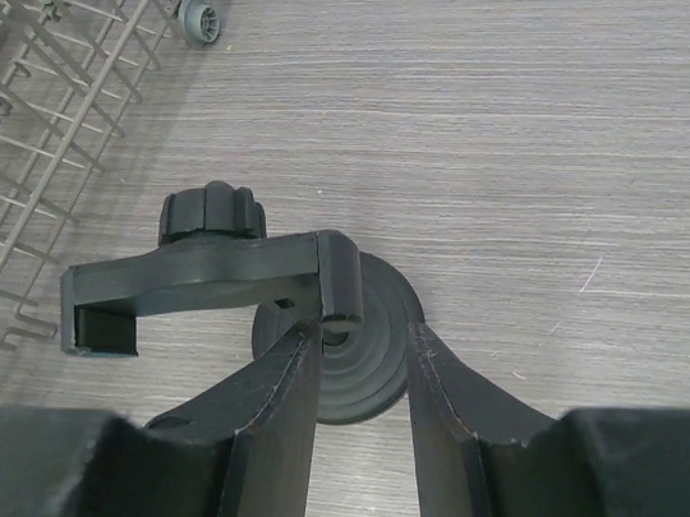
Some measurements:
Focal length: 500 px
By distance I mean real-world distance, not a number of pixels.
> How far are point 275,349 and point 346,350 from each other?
195 millimeters
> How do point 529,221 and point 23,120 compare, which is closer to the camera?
Point 529,221
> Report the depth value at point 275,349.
117 millimeters
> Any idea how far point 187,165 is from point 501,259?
239 millimeters
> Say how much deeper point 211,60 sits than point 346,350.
101 millimeters
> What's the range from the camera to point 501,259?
323 millimeters
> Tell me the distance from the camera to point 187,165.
382 millimeters
